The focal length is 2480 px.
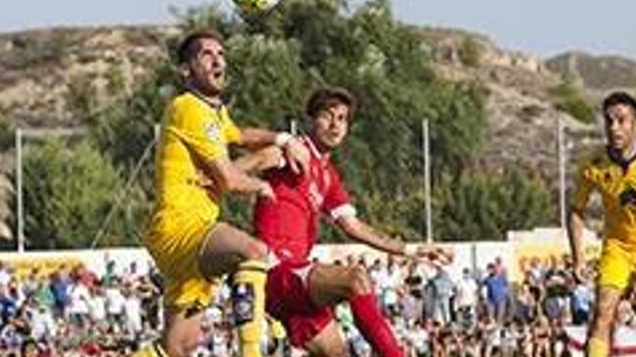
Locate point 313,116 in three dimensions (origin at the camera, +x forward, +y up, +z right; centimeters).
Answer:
(1563, 39, -3)

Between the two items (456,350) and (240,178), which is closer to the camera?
(240,178)

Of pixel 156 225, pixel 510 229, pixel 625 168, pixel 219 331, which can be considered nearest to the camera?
pixel 156 225

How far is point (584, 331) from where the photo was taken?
3621cm

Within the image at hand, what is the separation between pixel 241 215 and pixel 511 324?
23.9 meters

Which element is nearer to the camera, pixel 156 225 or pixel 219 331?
pixel 156 225

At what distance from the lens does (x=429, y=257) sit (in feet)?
52.0

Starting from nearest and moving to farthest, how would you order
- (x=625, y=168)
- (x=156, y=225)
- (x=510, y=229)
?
(x=156, y=225), (x=625, y=168), (x=510, y=229)

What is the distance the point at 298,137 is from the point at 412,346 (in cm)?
2391

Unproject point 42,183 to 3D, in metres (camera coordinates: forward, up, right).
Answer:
(76.32, -0.15, -8.50)

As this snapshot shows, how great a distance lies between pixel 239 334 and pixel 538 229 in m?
46.6

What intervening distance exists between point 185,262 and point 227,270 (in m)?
0.30

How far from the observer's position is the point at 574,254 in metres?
18.3

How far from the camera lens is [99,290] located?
42.0 metres

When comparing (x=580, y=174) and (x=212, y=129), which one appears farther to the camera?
(x=580, y=174)

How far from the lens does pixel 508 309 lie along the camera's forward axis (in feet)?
132

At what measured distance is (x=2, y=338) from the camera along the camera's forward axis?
4017 centimetres

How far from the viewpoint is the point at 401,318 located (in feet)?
129

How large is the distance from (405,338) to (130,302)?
4813 mm

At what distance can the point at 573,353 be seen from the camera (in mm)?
36924

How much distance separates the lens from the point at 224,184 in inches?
565

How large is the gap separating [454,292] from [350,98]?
25.3 metres

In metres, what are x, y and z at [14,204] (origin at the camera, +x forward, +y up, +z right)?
(76.18, -0.80, -9.36)
